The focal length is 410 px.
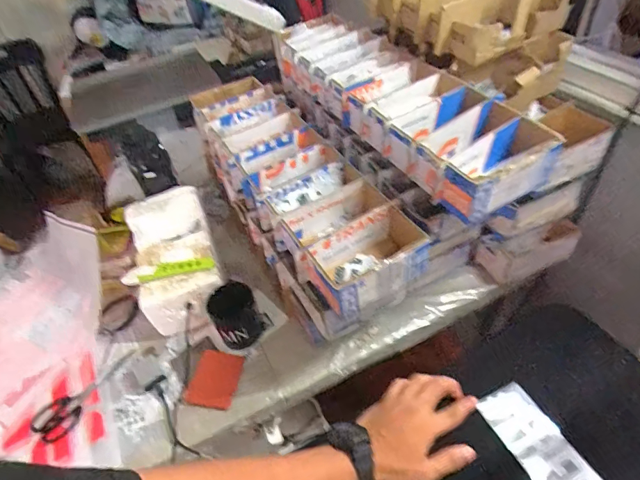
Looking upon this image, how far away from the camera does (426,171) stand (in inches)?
22.71

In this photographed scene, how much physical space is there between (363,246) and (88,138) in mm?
1225

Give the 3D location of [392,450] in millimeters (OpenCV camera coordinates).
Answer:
(77, 226, 441)

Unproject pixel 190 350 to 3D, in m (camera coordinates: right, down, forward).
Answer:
(-0.237, 0.204, 0.753)

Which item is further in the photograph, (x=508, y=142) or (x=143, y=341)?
(x=143, y=341)

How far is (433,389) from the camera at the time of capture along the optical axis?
1.569 feet

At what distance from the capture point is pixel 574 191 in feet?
2.347

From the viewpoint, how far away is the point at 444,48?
68.5 cm

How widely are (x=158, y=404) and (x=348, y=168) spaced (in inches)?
20.04

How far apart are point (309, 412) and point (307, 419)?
0.014 meters

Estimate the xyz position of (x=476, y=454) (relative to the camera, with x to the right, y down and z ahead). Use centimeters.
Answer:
(17.4, 23.8, 45.5)

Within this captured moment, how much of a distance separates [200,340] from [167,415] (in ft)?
0.474

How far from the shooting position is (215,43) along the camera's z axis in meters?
2.051

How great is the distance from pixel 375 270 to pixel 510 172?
0.212m

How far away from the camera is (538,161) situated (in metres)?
0.533

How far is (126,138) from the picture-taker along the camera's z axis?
802mm

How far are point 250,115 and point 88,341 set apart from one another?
1.805 feet

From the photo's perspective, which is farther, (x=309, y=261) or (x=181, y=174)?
(x=181, y=174)

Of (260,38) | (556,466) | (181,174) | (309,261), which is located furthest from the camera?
(260,38)

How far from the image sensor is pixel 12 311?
846mm

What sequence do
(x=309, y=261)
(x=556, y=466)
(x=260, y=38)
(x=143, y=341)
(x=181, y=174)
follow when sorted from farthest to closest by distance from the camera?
(x=260, y=38) > (x=181, y=174) > (x=143, y=341) > (x=309, y=261) > (x=556, y=466)

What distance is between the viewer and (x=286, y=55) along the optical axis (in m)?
0.851

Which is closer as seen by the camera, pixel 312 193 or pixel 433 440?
pixel 433 440
